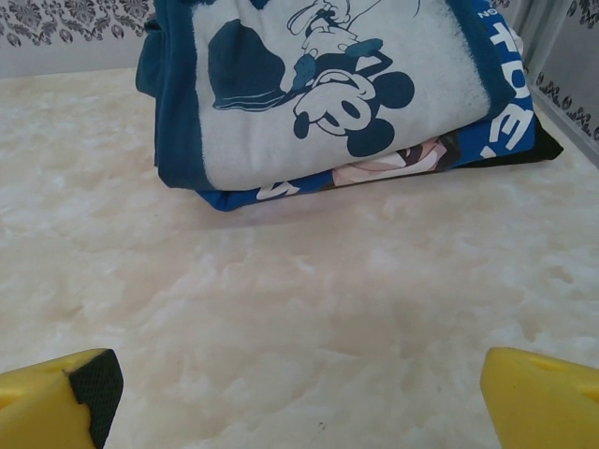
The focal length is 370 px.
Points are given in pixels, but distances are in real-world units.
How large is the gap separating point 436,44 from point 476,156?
0.086m

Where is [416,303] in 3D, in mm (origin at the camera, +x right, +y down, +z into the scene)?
(69, 44, 217)

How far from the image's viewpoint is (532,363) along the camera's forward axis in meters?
0.079

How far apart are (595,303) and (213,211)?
25.1 centimetres

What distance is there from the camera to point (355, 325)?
0.210m

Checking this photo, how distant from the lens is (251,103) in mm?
237

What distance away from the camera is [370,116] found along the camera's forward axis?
0.726ft

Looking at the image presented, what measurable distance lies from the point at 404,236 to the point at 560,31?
0.357 meters

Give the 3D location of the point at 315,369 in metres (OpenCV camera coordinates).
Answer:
(0.009, 0.074, 0.195)

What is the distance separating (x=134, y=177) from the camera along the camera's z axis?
309 mm

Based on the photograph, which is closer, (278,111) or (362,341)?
(362,341)

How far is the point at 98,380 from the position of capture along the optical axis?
0.085 m

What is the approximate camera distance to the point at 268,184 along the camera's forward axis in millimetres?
243

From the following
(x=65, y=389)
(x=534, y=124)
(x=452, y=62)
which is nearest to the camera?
(x=65, y=389)

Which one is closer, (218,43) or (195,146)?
(195,146)

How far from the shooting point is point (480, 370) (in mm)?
190

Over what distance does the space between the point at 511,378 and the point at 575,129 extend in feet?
1.309

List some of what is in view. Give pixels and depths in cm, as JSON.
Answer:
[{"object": "dark navy shirt", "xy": [318, 84], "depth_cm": 22.4}, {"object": "brighter blue shirt", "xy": [505, 117], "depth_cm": 25.5}]
